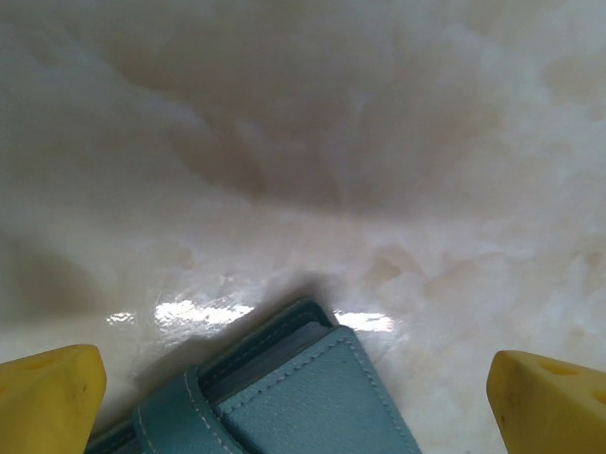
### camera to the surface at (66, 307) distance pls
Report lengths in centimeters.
10.1 cm.

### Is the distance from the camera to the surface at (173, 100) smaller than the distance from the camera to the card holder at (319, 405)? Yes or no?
Yes.

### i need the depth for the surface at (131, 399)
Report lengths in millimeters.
116 mm.

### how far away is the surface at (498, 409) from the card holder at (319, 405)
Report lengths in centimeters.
4.9 cm.

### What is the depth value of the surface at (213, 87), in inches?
3.8 in.

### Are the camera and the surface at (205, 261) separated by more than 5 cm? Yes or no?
Yes.

